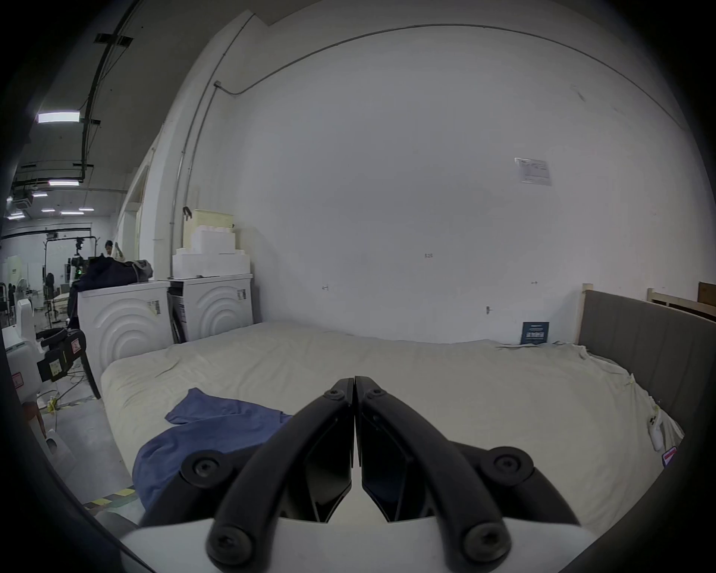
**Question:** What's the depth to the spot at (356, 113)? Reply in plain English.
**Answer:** Approximately 114.8 centimeters.

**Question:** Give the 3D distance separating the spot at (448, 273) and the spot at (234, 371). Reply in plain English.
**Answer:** It comes to 110.0 centimeters.

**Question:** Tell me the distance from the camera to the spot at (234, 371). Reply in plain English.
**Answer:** Estimated at 67.2 centimeters.

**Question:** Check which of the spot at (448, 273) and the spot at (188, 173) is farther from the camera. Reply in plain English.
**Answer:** Probably the spot at (188, 173).

